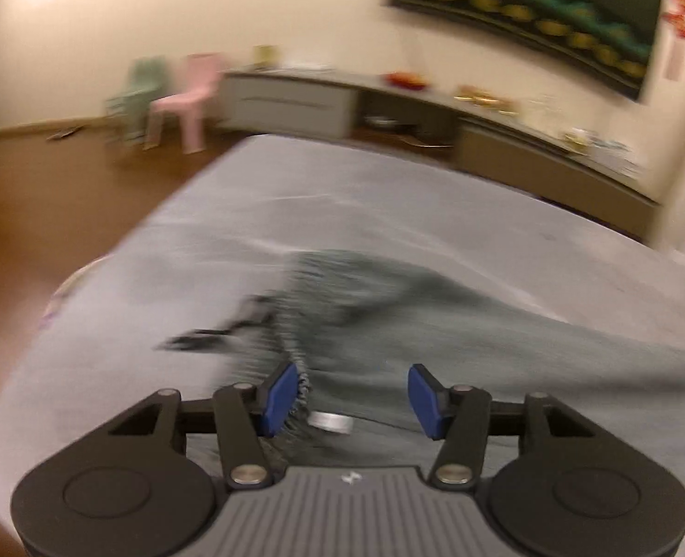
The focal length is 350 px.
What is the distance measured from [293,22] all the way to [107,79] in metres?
1.562

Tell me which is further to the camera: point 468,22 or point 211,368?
point 468,22

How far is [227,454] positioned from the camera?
0.213 feet

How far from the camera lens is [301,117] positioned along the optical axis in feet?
4.953

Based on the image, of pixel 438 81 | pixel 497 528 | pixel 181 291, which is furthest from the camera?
pixel 438 81

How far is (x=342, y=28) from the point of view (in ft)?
4.810

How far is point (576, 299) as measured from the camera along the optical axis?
15.63 inches

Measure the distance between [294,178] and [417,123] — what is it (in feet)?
4.380

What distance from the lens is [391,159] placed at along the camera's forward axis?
2.099 ft

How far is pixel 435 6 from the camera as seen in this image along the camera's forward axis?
1214mm

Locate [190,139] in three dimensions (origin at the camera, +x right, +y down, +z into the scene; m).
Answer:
(-0.840, -0.771, 1.661)

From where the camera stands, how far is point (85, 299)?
0.289 meters

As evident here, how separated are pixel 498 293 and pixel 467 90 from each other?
1569 mm

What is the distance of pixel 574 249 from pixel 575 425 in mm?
559

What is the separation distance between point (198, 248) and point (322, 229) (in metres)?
0.153

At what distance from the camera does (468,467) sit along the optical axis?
2.31 inches

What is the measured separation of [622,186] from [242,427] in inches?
75.18

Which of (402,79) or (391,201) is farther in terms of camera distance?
(402,79)

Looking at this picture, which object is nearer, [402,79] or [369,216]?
[369,216]

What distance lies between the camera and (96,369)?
0.236 m

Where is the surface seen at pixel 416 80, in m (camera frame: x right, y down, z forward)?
(0.350, -0.972, 1.462)

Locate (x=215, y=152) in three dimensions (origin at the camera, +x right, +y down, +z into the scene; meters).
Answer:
(-0.715, -0.713, 1.761)

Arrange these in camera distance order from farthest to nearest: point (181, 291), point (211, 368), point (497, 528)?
1. point (181, 291)
2. point (211, 368)
3. point (497, 528)
